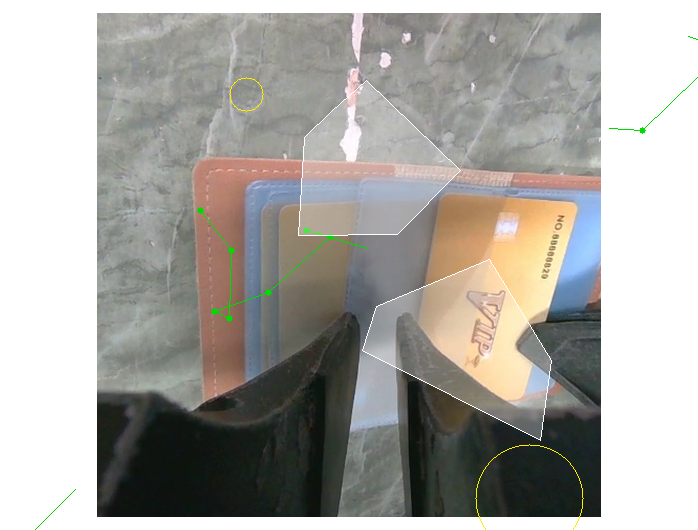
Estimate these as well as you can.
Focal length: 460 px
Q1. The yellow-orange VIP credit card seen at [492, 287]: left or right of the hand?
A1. right

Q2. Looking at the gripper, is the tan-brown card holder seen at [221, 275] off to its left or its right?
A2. left

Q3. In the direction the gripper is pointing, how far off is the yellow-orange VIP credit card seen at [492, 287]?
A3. 0.8 inches

